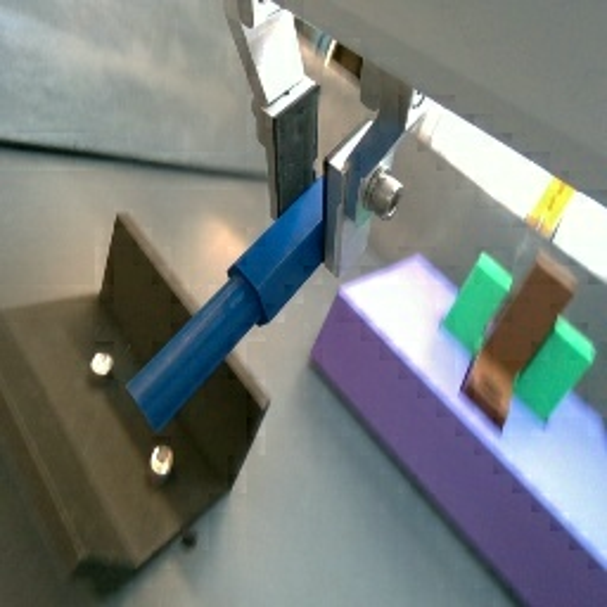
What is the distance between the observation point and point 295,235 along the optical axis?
0.134 m

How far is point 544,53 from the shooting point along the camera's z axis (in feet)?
0.180

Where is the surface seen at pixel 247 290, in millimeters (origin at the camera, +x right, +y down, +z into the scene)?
(-17, -3, 127)

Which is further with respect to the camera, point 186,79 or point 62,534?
point 186,79

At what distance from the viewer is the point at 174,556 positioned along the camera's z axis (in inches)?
6.06

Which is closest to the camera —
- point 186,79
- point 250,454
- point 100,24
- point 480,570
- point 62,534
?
point 62,534

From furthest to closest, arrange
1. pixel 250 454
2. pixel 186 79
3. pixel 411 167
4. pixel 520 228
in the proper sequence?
1. pixel 411 167
2. pixel 520 228
3. pixel 186 79
4. pixel 250 454

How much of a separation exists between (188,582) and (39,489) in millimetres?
68

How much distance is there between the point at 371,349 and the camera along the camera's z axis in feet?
0.875

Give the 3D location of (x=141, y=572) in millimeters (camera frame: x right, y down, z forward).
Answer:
(-61, 79, 144)

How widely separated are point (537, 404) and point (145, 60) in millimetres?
450

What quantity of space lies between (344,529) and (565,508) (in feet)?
0.455

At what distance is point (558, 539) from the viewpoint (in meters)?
0.217

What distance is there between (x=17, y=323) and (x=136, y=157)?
226 mm

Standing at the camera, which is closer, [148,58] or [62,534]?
[62,534]

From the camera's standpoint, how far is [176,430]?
0.186m

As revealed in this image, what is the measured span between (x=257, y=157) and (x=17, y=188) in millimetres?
322

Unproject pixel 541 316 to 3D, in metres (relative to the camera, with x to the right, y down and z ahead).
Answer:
(0.189, 0.008, 0.282)

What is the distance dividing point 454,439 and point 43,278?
10.47 inches

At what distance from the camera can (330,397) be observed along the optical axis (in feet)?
0.923

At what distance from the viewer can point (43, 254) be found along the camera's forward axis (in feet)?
0.750

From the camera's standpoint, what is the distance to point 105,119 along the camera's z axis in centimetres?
34.5

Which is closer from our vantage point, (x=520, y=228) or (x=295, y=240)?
(x=295, y=240)
